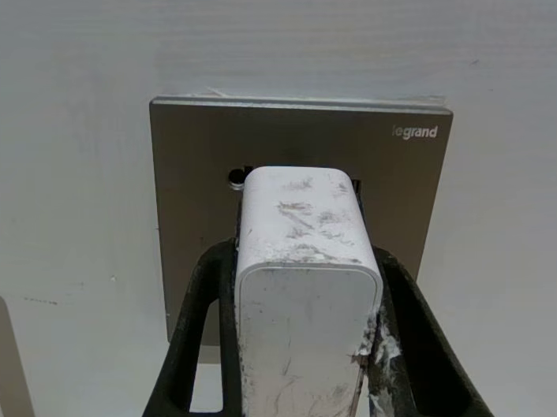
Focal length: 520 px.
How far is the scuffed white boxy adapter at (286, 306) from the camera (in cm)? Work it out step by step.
Actual size: about 3.0 cm
Opposite edges: (236, 305), (376, 310)
Size in the image = sqrt((376 - 236)^2 + (310 - 305)^2) = 140 px
Distance = focal length * actual size / size in the image = 520 * 3.0 / 140 = 11.1 cm
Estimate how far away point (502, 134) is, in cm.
16.4
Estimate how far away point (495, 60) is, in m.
0.154
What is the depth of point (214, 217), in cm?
17.1
